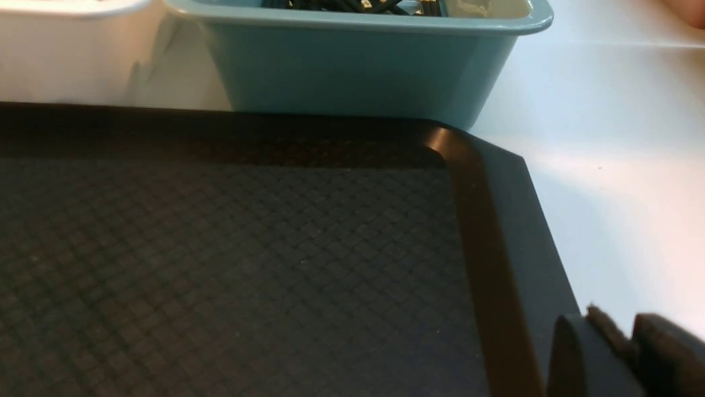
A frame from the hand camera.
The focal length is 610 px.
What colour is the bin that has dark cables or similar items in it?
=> Muted blue-green
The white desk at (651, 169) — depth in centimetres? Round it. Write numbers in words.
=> Thirty-nine centimetres
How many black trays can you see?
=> There is one black tray.
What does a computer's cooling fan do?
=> It moves air across hot parts so that they don't overheat.
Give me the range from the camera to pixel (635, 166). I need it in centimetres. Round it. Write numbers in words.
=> Thirty-nine centimetres
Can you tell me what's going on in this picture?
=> A black tray with a textured, crosshatched base lies on a white surface, with a blue-green bin holding dark items and part of a white container behind it, and dark gripper tips at the lower right.
